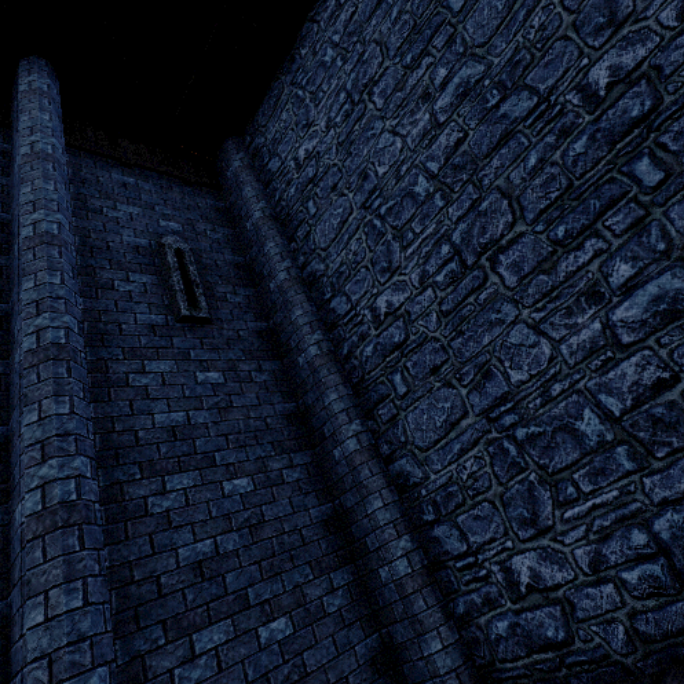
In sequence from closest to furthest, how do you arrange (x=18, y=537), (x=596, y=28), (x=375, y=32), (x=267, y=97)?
(x=18, y=537) < (x=596, y=28) < (x=375, y=32) < (x=267, y=97)

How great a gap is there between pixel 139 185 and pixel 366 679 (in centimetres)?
780

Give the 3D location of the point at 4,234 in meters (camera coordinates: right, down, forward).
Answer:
(-4.18, -1.37, 5.59)

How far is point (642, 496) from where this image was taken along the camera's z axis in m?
3.76

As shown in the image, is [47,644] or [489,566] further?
[489,566]

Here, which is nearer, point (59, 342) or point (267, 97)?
point (59, 342)

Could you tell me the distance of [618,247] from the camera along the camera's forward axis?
3874 millimetres

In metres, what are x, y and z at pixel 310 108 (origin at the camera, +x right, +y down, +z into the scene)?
(-0.54, -4.12, 7.41)

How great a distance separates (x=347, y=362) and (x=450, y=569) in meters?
2.87

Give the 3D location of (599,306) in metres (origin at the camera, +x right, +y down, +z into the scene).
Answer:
(2.42, -0.35, 4.00)

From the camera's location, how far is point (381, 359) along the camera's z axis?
236 inches

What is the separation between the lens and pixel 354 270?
254 inches

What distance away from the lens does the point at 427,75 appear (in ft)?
18.2

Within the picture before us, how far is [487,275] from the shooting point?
485 centimetres

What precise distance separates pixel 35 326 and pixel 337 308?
3722mm

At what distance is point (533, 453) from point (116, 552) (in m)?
4.10

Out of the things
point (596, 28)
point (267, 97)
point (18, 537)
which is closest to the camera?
point (18, 537)

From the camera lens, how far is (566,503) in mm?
4220

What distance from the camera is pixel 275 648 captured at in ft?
15.4

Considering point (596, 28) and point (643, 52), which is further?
point (596, 28)

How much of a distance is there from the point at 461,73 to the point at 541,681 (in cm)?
660

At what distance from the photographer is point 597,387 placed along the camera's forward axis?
4.01m

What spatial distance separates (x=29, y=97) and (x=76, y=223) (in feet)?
6.22
